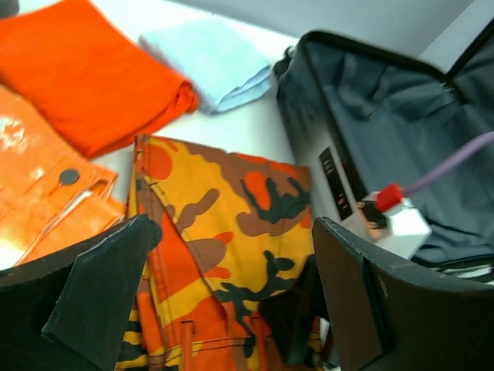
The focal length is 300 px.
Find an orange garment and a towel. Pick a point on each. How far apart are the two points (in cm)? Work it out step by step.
Orange garment: at (102, 92), depth: about 39.7 cm
Towel: at (228, 73), depth: about 49.8 cm
Offset in the image plane: about 17.5 cm
Depth offset = 49.8 - 39.7 = 10.1 cm
Distance = sqrt(offset in the image plane^2 + depth offset^2) = sqrt(17.5^2 + 10.1^2) = 20.2 cm
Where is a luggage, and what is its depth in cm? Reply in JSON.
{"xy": [390, 116], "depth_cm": 65.6}
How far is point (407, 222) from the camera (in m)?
0.233
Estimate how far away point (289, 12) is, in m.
0.670
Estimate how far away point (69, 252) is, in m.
0.097
